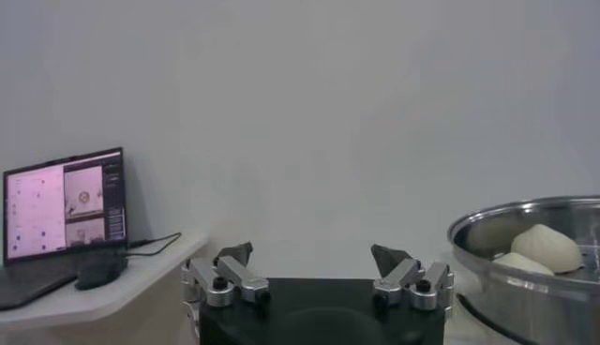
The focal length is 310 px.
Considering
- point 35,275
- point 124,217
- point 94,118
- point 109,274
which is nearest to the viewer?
point 109,274

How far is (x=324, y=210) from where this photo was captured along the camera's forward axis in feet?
2.350

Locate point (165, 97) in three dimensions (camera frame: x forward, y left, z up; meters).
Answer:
(0.766, 0.339, 0.191)

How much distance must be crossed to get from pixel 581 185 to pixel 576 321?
0.515m

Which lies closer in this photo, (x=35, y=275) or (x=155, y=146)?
(x=35, y=275)

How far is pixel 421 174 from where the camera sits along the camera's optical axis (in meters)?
0.673

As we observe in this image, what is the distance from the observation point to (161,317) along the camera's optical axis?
0.802 meters

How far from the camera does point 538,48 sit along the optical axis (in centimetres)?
61.2

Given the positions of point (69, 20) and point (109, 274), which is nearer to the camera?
point (109, 274)

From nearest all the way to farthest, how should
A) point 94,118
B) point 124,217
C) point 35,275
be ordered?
point 35,275 → point 124,217 → point 94,118

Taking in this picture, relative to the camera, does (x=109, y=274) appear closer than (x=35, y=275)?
Yes

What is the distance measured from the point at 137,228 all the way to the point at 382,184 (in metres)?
0.632

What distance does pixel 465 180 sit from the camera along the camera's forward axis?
2.155 feet

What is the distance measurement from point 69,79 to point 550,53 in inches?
44.35

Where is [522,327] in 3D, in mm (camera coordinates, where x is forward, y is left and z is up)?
(284, -206, -143)

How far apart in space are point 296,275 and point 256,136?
1.128 ft

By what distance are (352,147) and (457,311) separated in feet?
1.328

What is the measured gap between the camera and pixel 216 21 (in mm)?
730

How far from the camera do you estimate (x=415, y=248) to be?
687 millimetres

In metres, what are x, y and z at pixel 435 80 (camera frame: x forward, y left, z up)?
(0.653, -0.285, 0.199)

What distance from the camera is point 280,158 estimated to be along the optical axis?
726mm

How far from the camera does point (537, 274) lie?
0.862 feet

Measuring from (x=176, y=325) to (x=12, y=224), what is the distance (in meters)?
0.503
